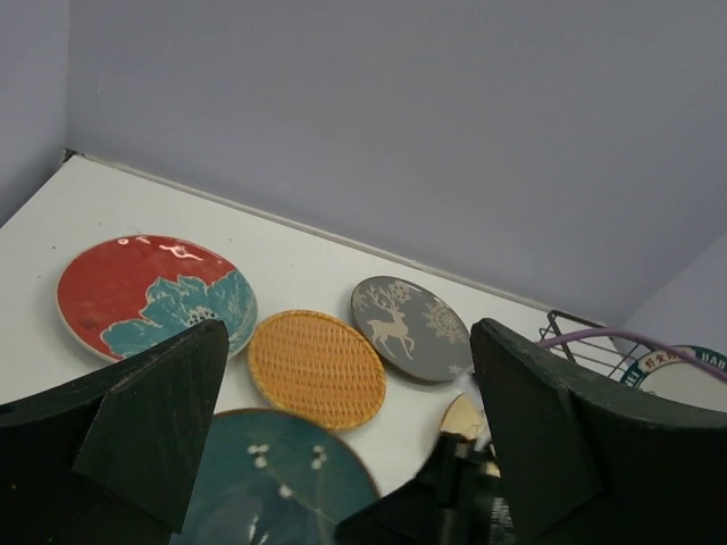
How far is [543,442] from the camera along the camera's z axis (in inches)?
3.70

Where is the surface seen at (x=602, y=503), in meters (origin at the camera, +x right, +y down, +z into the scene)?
(0.038, 0.036, 0.071)

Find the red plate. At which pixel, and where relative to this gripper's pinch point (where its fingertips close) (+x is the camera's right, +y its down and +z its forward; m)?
(148, 295), offset (-0.248, 0.003, 0.364)

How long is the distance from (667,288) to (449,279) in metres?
0.50

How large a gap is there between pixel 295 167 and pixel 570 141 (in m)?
0.46

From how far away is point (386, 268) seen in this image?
0.80 m

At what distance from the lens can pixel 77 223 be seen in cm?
55.9

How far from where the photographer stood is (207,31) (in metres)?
0.60

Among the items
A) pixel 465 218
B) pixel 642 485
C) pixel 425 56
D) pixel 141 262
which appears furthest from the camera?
pixel 465 218

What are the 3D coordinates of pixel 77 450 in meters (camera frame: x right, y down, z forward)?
(-0.049, 0.029, 0.074)

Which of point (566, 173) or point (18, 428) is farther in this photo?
point (566, 173)

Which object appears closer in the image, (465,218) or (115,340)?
(115,340)

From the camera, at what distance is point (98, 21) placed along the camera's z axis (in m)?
0.58

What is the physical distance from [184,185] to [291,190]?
0.18 m

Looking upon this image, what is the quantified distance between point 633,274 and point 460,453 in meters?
0.82

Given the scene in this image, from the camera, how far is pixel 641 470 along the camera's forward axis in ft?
0.20

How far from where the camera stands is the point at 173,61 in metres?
0.62

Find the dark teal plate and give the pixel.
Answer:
(267, 491)

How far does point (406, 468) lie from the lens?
1.654 feet
